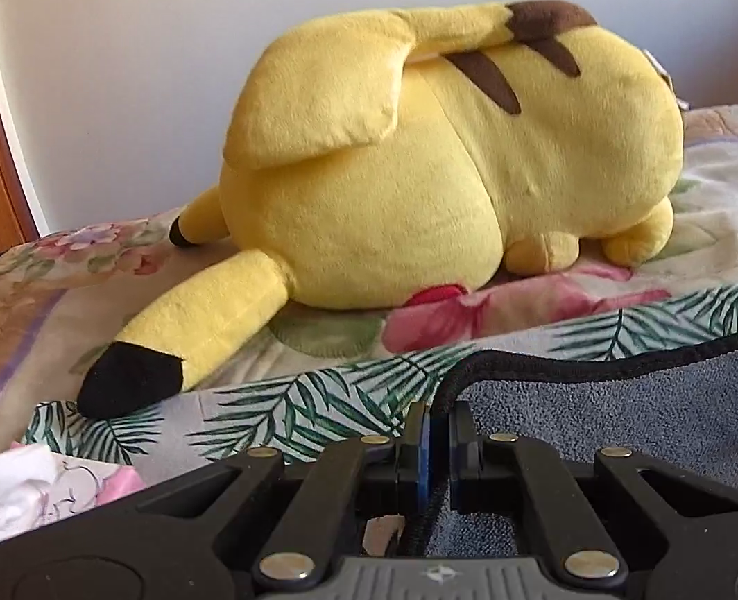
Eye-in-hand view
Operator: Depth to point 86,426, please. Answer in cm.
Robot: 28.5 cm
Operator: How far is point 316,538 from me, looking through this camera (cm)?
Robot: 6.7 cm
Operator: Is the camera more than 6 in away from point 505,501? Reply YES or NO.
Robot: NO
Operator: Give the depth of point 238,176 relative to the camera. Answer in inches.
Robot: 14.0 in
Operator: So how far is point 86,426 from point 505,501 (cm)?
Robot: 28.4 cm
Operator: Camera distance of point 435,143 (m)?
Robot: 0.348 m
